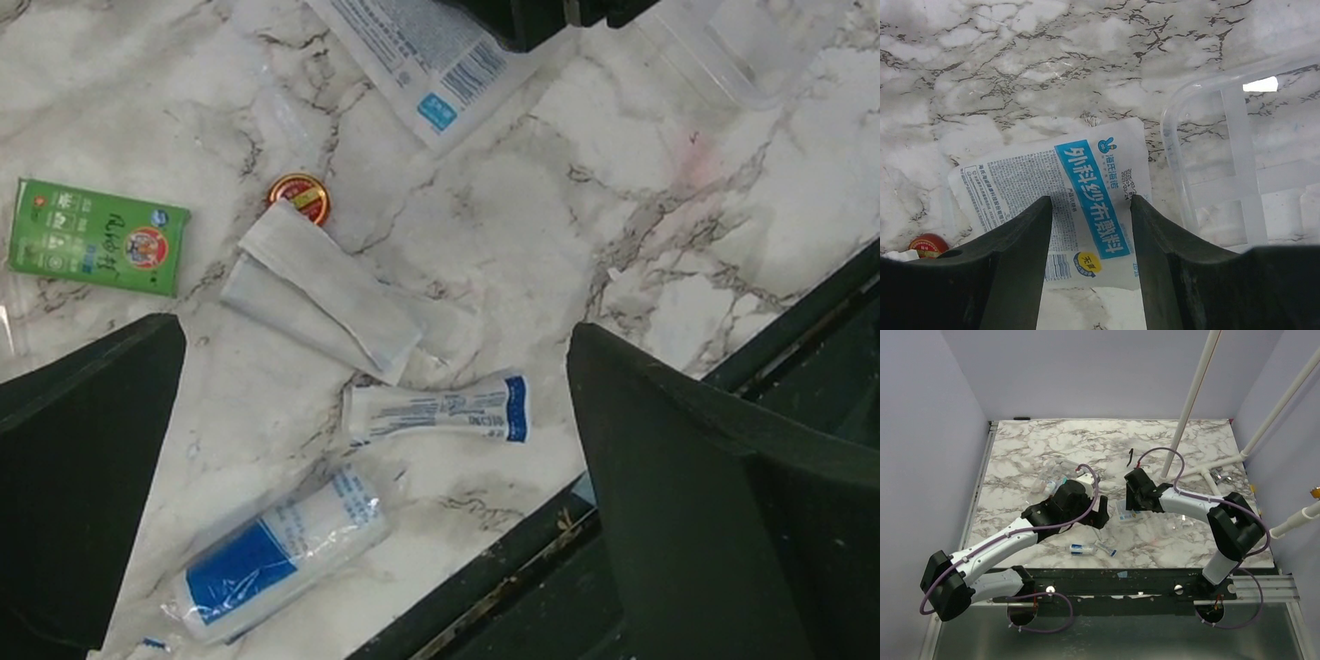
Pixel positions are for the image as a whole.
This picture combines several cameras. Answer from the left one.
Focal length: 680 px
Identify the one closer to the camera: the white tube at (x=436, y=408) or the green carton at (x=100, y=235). green carton
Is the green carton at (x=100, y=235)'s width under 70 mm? yes
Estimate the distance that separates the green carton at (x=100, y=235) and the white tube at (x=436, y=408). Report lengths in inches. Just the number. 5.9
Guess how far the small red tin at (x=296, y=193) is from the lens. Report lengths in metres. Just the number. 0.276
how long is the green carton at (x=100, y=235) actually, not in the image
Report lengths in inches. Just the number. 2.2
